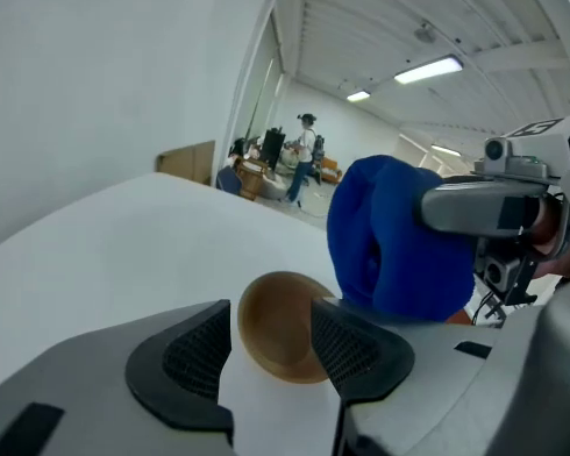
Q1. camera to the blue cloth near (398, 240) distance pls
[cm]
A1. 9.1

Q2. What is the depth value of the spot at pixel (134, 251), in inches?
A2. 7.9

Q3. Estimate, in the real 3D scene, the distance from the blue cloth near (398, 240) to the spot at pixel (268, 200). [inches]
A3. 115.6

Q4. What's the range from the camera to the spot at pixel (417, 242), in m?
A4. 0.088

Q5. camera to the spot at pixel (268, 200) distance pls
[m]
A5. 2.966

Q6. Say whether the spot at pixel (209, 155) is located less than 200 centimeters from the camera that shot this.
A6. Yes.

